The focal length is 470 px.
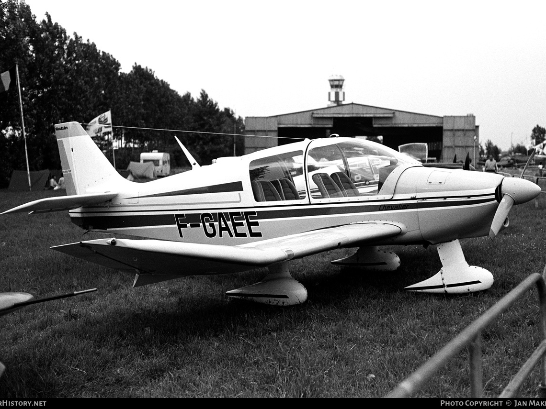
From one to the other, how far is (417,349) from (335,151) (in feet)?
10.3

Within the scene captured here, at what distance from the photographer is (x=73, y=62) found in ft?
131

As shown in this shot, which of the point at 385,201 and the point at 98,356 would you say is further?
the point at 385,201

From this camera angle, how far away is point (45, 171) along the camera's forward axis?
3056 centimetres

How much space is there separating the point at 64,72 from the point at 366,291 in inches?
1525

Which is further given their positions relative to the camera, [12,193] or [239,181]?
[12,193]

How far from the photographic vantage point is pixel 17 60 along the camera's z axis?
32.4 metres

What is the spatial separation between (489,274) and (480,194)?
3.11ft

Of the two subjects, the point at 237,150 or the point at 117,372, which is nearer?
the point at 117,372

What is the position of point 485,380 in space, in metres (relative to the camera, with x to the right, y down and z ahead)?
(1.58, 1.31, 3.51)

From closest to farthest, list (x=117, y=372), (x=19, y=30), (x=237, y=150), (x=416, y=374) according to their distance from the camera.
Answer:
(x=416, y=374)
(x=117, y=372)
(x=19, y=30)
(x=237, y=150)

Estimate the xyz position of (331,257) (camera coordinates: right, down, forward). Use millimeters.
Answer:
(1037, 939, 8341)

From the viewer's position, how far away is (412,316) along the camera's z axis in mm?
4925

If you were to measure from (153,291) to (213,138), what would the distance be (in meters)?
63.6

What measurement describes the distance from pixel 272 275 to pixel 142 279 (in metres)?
1.61

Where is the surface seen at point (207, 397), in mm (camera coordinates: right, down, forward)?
(-479, 1418, 3463)

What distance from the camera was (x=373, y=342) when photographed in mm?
4357

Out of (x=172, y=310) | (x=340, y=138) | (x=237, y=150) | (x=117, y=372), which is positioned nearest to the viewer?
(x=117, y=372)

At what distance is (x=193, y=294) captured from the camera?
632cm

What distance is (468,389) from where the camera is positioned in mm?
3340

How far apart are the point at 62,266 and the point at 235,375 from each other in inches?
203

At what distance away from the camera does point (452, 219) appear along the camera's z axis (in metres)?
5.78

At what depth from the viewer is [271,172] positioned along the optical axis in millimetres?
6418
